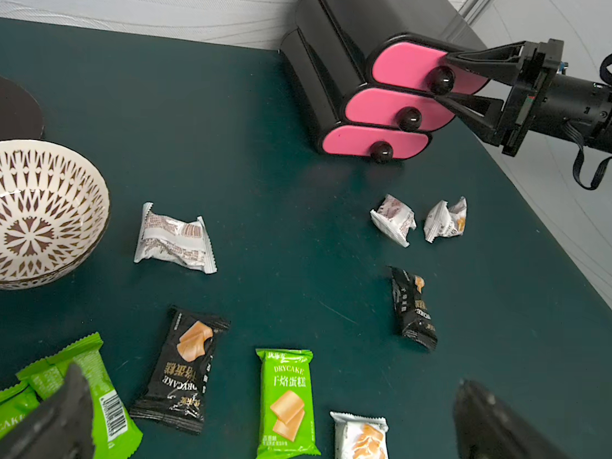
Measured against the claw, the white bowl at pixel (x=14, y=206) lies left.
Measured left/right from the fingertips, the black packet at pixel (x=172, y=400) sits seventy-four millimetres to the left.
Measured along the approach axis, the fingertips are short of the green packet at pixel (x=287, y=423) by one hundred eighteen millimetres.
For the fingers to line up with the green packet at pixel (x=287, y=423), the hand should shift nine millimetres to the right.
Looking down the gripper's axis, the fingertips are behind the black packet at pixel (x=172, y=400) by one hundred twelve millimetres.
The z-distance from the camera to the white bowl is two hundred ninety-seven millimetres.
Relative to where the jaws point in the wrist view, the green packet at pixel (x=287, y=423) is one hundred ninety-three millimetres down.
